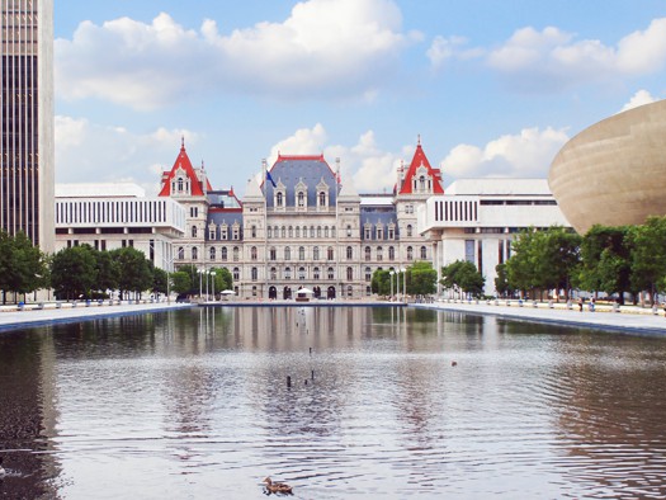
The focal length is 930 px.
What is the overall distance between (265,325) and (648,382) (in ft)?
113

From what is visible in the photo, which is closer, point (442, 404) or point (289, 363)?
point (442, 404)

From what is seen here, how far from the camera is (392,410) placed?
52.6 ft

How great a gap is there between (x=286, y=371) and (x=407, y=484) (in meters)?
12.7

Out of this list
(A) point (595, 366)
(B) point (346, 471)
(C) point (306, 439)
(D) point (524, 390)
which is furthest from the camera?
(A) point (595, 366)

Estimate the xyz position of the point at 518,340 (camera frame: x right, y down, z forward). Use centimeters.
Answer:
(718, 353, 3638)

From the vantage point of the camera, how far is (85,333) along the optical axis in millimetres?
42698

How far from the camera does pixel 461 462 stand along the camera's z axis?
11642mm

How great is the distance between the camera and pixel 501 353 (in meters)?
29.3

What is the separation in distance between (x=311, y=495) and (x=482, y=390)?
9.80 meters

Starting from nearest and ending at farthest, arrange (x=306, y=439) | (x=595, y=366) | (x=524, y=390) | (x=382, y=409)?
(x=306, y=439)
(x=382, y=409)
(x=524, y=390)
(x=595, y=366)

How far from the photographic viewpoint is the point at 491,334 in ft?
136

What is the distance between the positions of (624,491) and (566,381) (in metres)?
10.9

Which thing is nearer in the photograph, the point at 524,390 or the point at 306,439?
the point at 306,439

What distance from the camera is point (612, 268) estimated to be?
7440cm

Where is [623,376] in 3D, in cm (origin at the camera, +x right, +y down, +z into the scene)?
(679, 296, 2203)

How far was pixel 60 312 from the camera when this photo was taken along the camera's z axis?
68989mm

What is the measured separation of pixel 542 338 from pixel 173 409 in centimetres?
2492

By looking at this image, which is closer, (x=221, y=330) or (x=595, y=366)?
(x=595, y=366)

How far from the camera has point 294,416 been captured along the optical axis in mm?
15198

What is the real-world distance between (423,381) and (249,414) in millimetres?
6207

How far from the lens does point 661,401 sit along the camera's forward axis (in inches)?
683

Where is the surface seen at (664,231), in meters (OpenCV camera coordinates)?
(23.58, -1.31, 67.21)
